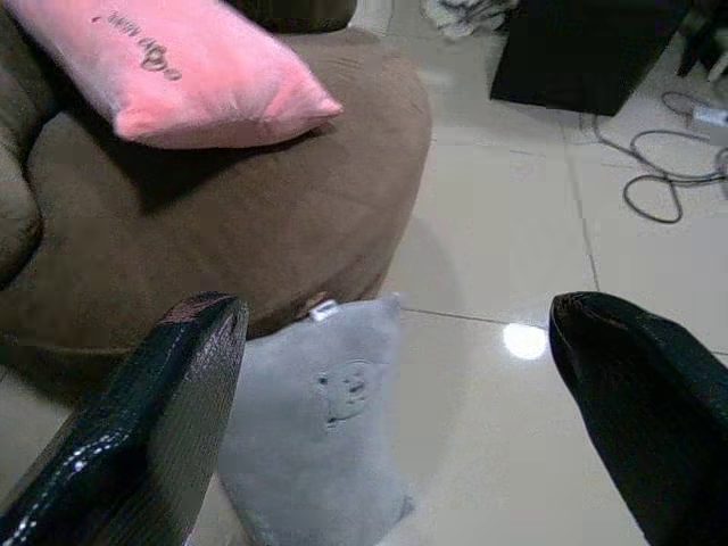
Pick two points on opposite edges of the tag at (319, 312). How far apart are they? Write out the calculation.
Real span ≈ 3.2 cm
Endpoints: (311, 318), (335, 303)
Span in the image = √((335 - 311)² + (318 - 303)²) = 28 px
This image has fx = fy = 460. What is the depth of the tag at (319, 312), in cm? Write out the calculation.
Depth = focal length × real span / span in the image = 460 × 3.2 / 28 = 52.6 cm
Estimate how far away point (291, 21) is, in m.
0.823
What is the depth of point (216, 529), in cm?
67.6
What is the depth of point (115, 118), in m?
0.415
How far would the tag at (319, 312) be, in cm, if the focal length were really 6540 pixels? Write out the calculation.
Depth = focal length × real span / span in the image = 6540 × 3.2 / 28 = 747.4 cm
